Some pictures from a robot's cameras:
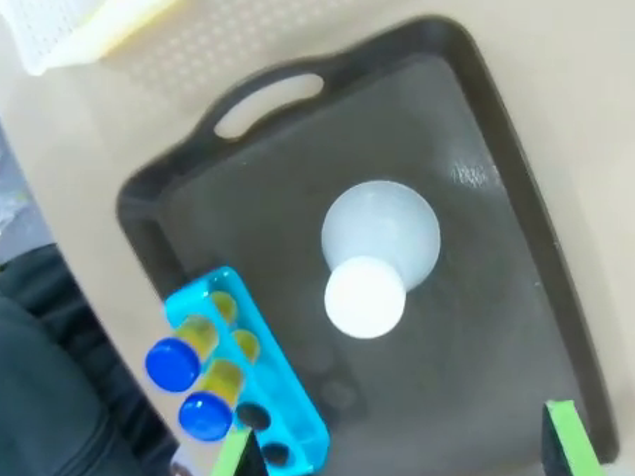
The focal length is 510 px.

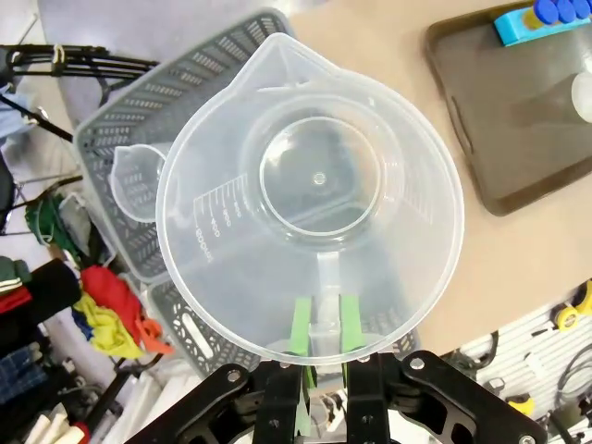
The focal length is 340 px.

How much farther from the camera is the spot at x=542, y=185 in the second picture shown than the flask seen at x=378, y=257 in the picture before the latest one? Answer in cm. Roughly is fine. 16 centimeters
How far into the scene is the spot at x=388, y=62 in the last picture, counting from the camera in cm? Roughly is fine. 41 centimeters
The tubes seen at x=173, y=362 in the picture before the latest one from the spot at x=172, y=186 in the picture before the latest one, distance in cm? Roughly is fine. 15 centimeters
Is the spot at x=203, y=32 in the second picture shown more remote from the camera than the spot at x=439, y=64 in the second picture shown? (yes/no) yes
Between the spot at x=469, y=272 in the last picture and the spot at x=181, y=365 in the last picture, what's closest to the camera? the spot at x=469, y=272 in the last picture
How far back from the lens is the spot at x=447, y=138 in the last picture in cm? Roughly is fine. 43 centimeters
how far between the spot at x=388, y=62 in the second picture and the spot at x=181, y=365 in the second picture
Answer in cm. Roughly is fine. 182 centimeters
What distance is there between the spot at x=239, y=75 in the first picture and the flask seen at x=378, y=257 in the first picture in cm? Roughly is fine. 19 centimeters
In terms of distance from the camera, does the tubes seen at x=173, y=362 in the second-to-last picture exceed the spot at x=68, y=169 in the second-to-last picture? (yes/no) no
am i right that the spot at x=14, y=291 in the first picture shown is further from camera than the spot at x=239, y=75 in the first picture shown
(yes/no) yes
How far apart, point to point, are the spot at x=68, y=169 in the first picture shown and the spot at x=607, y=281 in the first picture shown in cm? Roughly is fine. 45 centimeters
